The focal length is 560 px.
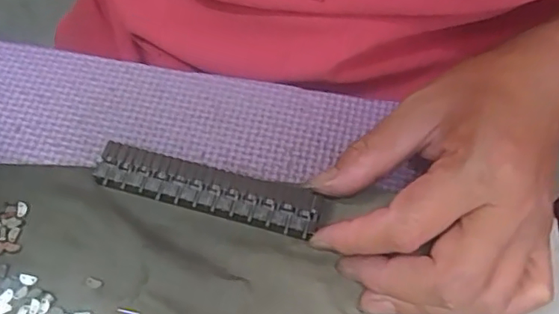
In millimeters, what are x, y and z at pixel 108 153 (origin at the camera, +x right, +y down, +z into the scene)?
(-74, -1, 245)

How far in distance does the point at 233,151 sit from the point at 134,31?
0.494 ft

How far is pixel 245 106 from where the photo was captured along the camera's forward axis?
274mm

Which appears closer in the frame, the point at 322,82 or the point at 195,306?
the point at 195,306

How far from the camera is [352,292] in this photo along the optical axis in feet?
0.754

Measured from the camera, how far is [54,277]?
227 millimetres

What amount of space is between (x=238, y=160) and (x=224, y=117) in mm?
24

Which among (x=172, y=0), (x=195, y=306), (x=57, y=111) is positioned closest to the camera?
(x=195, y=306)

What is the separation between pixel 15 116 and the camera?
26.5 centimetres

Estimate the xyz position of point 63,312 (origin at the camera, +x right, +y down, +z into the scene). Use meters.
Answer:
(-0.085, 0.061, 0.221)

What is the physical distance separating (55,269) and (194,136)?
83 mm

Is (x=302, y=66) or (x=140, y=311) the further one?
(x=302, y=66)

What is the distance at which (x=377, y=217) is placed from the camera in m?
0.209

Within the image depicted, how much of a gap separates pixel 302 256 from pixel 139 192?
74 millimetres

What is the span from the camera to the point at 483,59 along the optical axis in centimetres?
23.6

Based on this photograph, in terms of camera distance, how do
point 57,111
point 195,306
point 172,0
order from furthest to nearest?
point 172,0 > point 57,111 > point 195,306

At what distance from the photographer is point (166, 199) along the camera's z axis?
0.780 ft

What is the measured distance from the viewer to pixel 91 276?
0.227 m

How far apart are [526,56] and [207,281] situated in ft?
0.535

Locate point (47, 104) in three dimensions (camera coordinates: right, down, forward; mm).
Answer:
(-111, -25, 269)

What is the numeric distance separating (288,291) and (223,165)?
6.6 cm

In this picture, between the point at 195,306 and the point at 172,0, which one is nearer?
the point at 195,306

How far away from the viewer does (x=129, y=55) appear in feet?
1.247
